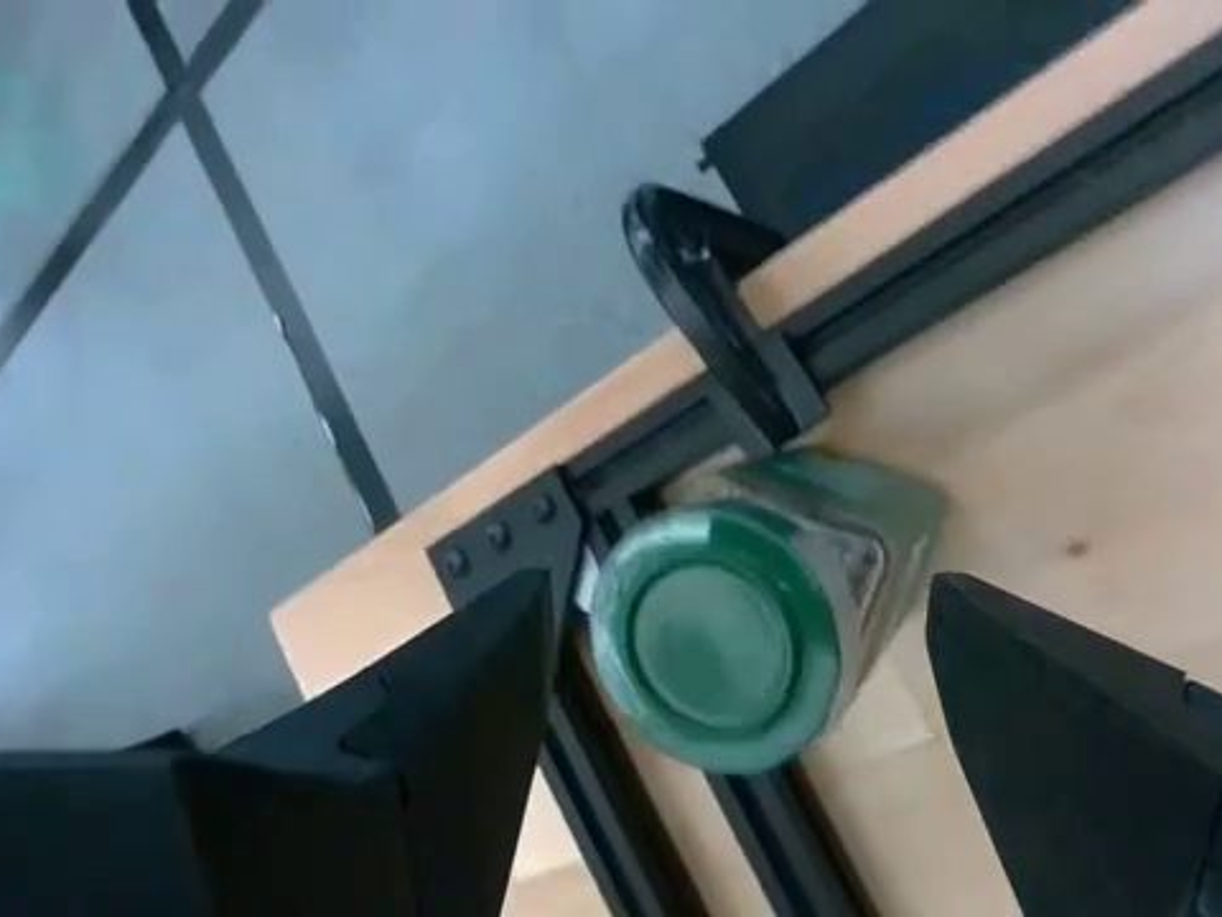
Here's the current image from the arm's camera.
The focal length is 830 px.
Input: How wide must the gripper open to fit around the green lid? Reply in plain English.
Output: The physical width of the green lid comes out to 4.1 cm.
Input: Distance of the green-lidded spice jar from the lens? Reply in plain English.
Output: From the lens, the green-lidded spice jar is about 13.1 cm away.
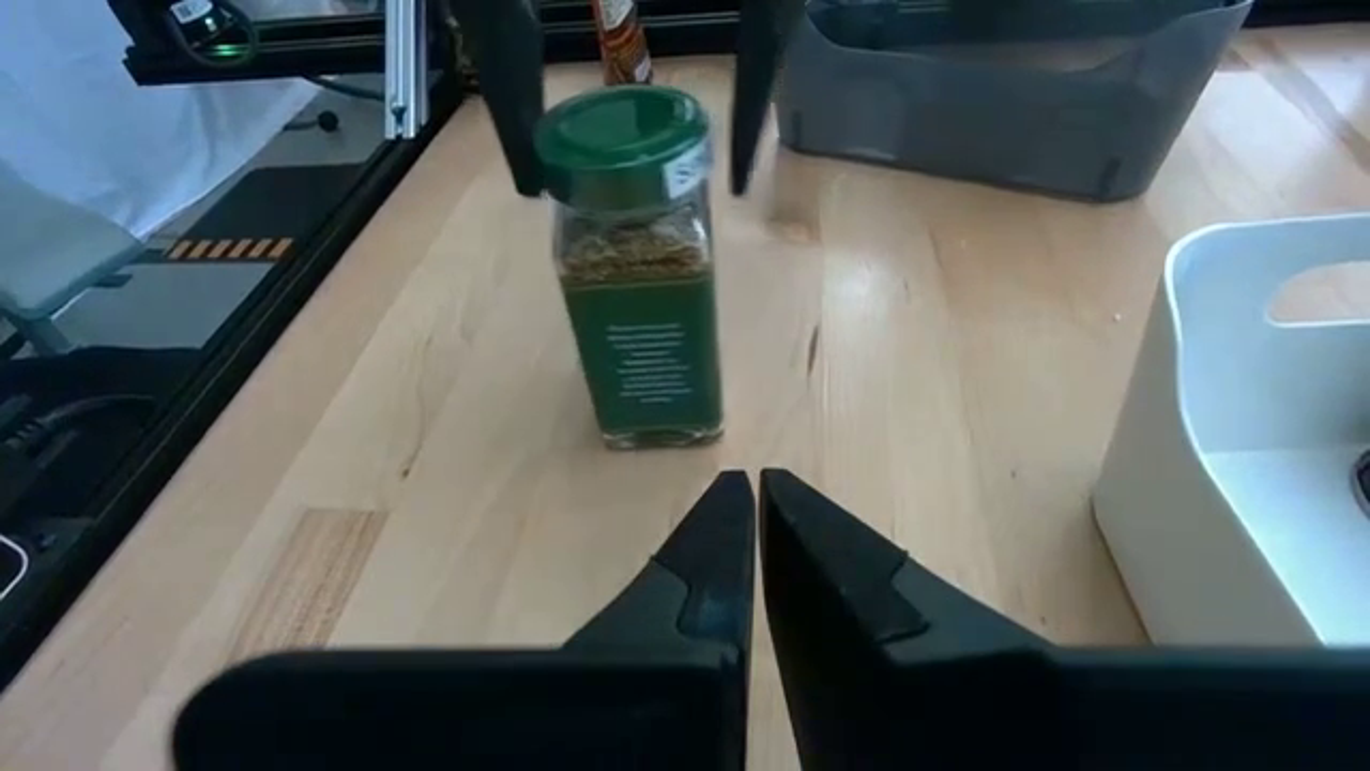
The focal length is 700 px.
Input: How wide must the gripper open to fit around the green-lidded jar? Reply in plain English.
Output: The physical width of the green-lidded jar comes out to 4.0 cm.
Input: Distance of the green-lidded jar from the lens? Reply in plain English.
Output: From the lens, the green-lidded jar is about 16.4 cm away.
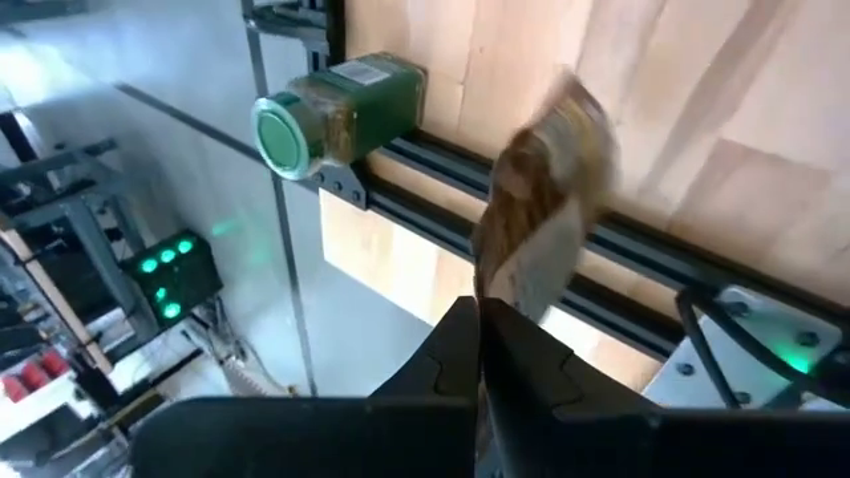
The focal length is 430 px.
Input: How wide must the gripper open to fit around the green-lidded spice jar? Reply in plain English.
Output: The physical width of the green-lidded spice jar comes out to 5.1 cm.
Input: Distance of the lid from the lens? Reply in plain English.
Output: From the lens, the lid is about 21.2 cm away.
